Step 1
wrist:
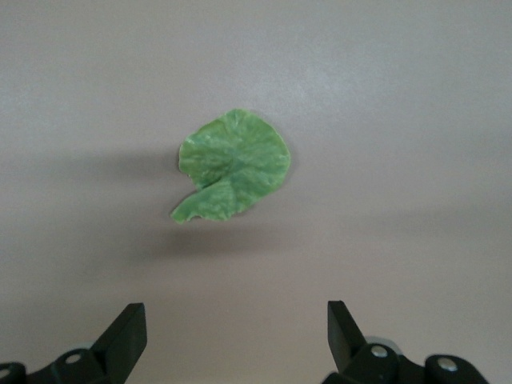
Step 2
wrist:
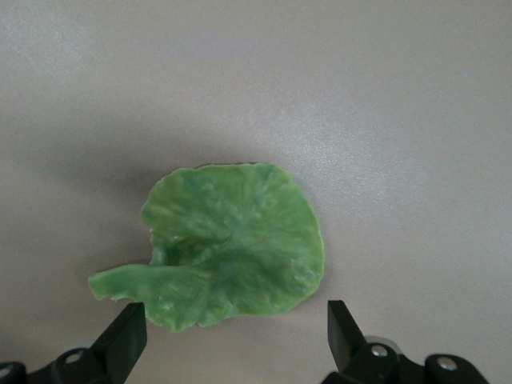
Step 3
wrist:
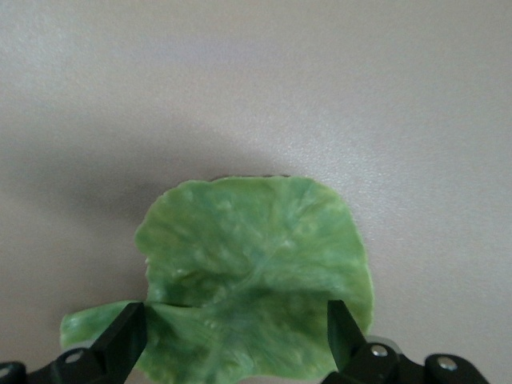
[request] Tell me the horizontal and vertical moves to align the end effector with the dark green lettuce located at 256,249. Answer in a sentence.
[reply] The horizontal and vertical correction to target the dark green lettuce located at 256,249 is 0.010 metres right and 0.035 metres up.
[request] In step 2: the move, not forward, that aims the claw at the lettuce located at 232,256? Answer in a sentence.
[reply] To face the lettuce located at 232,256 head-on, the hand should translate 0.005 metres left and 0.016 metres up.
